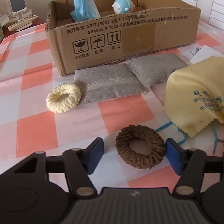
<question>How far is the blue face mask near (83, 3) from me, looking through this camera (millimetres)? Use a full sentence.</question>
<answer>In this image, the depth of the blue face mask near (83, 3) is roughly 302 mm.</answer>
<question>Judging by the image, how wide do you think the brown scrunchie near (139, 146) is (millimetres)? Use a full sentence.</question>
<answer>The width across the brown scrunchie near (139, 146) works out to 46 mm.</answer>
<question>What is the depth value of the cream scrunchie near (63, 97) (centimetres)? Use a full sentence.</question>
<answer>The cream scrunchie near (63, 97) has a depth from the camera of 19.3 cm.</answer>
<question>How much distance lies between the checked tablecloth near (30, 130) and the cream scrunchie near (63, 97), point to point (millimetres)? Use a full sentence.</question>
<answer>The segment joining the checked tablecloth near (30, 130) and the cream scrunchie near (63, 97) has a length of 58 mm.</answer>
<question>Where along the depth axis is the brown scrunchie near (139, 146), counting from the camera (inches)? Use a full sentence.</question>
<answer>The depth of the brown scrunchie near (139, 146) is 5.9 in.</answer>
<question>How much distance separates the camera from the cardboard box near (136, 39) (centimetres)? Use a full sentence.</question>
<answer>From the viewpoint of this photo, the cardboard box near (136, 39) is 24.2 cm away.</answer>
